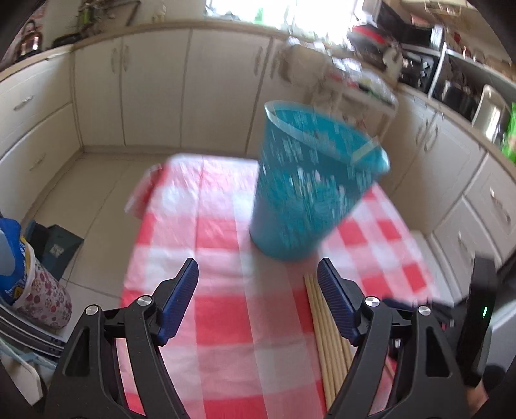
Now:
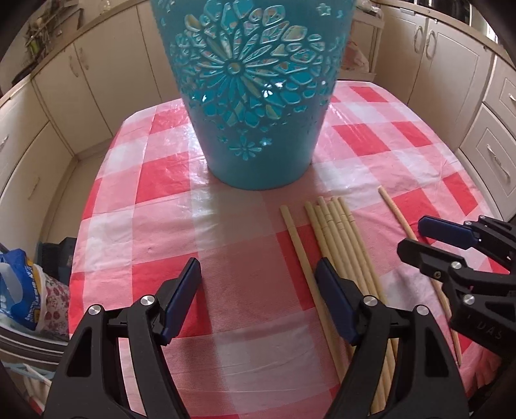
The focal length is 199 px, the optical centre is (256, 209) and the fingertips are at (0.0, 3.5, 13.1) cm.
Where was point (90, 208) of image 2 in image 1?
[147, 237]
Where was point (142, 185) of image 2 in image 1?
[198, 234]
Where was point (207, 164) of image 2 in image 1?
[250, 233]
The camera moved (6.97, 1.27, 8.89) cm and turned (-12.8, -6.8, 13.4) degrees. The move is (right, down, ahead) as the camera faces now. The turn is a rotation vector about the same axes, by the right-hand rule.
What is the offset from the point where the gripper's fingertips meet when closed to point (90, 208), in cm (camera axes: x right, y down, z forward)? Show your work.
Same point in image 1: (147, 237)
Lens distortion: too large to triangulate
Depth ≈ 15.5 cm
Right of the camera ≈ -17.5 cm
Down from the camera ≈ -0.2 cm
From the fingertips = (right, down, depth) - fingertips = (-17.5, -0.2, 15.5) - (0.0, 3.5, 13.1) = (-17.5, -3.7, 2.4) cm
Between the fingers? no
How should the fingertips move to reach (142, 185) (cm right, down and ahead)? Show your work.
Same point in image 1: (198, 234)
Lens distortion: too large to triangulate
Depth ≈ 16.9 cm
Right of the camera ≈ -11.1 cm
Down from the camera ≈ -2.4 cm
From the fingertips = (right, down, depth) - fingertips = (-11.1, -2.4, 16.9) - (0.0, 3.5, 13.1) = (-11.1, -5.9, 3.8) cm
Between the fingers? no
